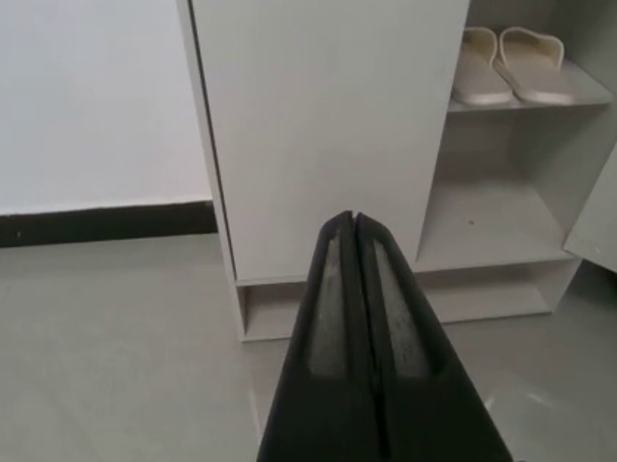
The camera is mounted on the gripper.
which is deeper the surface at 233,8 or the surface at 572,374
the surface at 572,374

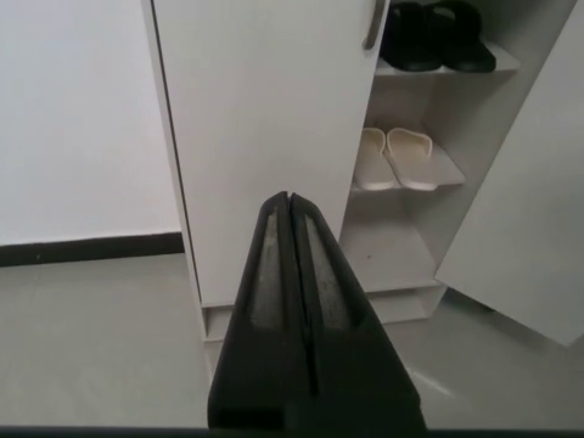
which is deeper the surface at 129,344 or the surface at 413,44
the surface at 129,344

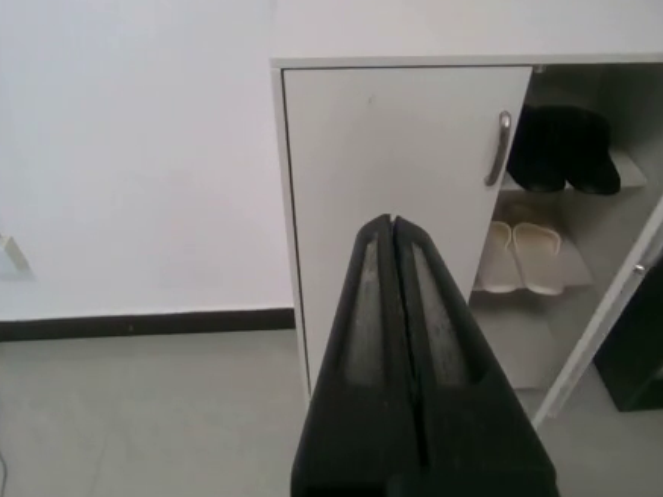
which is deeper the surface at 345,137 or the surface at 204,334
the surface at 204,334

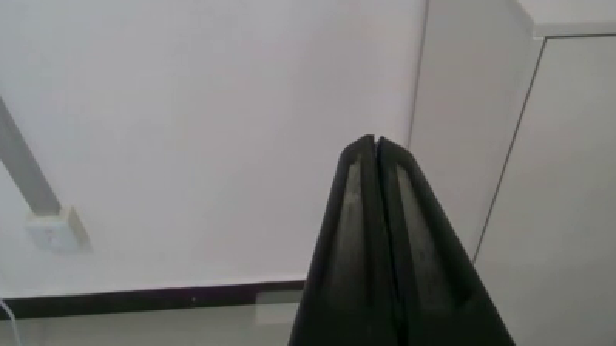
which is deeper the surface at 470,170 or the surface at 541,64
the surface at 470,170

